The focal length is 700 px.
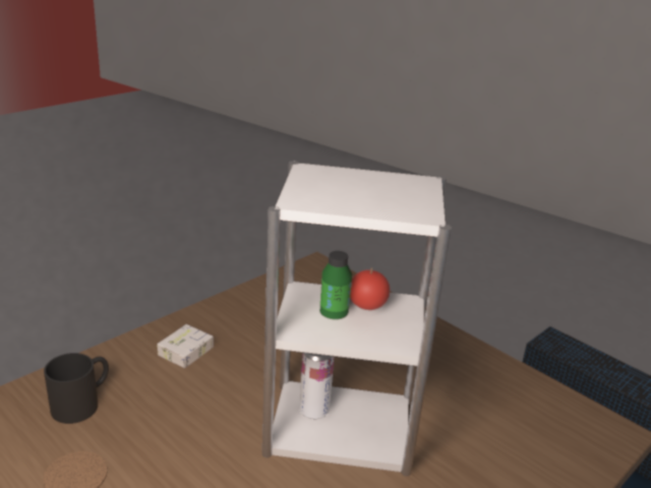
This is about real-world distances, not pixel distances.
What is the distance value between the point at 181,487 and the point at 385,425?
35.7 cm

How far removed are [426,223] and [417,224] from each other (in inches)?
0.54

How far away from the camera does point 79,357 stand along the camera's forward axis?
122.7 cm

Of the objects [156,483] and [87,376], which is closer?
[156,483]

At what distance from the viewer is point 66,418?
3.914 feet

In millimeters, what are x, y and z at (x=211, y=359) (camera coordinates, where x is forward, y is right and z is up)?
(1378, -224, -226)

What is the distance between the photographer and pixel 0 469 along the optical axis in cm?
110.3

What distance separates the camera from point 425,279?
1.166 meters

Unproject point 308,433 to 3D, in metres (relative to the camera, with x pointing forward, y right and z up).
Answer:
(1.193, -0.028, -0.322)

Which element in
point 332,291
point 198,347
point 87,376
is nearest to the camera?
point 332,291

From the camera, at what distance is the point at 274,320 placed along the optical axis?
3.384ft

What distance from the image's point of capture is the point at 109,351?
1.380 metres

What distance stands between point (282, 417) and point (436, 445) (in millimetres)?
271

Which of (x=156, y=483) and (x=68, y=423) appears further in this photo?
(x=68, y=423)

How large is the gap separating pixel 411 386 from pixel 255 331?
0.366 meters

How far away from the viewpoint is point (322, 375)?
3.860 ft

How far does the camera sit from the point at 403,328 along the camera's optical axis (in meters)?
1.103
